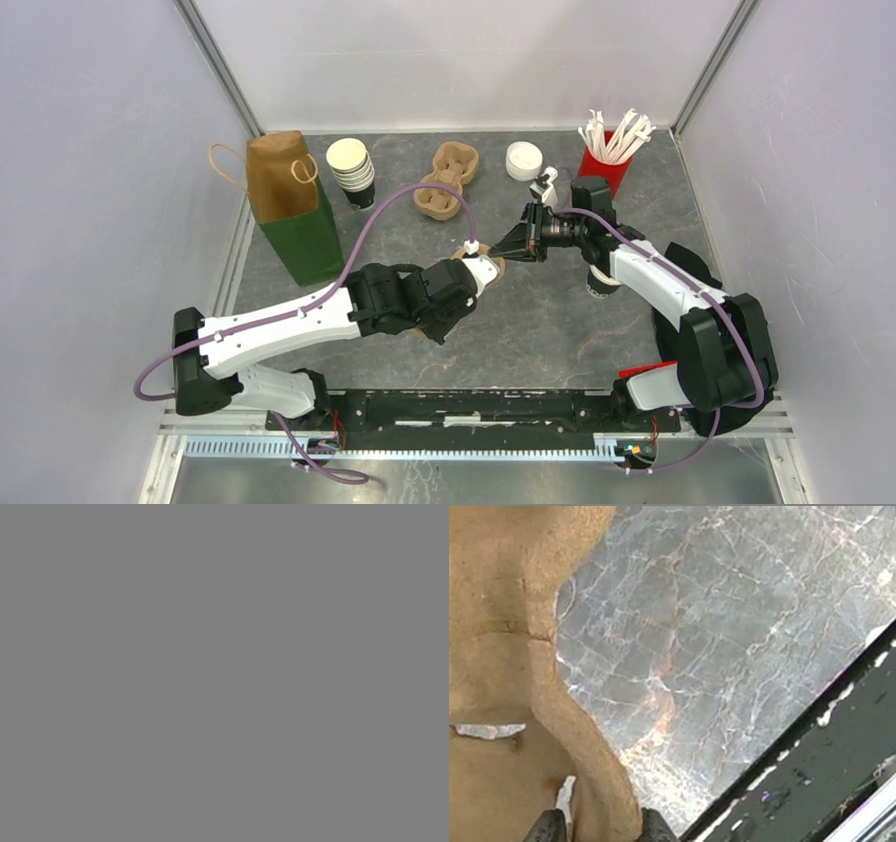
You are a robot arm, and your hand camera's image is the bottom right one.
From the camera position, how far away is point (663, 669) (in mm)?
310

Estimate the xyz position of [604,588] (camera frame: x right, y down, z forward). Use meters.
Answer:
(-0.032, -0.037, 0.301)

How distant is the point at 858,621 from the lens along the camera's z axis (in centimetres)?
31.1

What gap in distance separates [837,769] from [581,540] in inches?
9.29

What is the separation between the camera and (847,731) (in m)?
0.320

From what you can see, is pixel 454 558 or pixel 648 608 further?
pixel 648 608

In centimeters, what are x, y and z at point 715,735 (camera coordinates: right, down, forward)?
(2.0, 3.0, 31.7)

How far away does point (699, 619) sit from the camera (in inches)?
12.05

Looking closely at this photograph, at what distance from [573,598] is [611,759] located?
0.185 metres

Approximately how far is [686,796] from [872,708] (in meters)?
0.097

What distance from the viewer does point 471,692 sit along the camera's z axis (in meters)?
0.123

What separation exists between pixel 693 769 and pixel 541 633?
207 millimetres

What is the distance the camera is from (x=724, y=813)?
326 mm

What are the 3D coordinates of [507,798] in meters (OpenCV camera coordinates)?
(-0.042, 0.031, 0.162)

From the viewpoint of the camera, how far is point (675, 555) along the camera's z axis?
0.984 feet

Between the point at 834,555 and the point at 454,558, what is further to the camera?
the point at 834,555

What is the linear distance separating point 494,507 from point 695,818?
0.737 ft

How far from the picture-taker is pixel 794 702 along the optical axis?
12.45 inches

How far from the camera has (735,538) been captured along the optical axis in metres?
0.300

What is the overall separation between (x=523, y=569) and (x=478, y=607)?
11mm
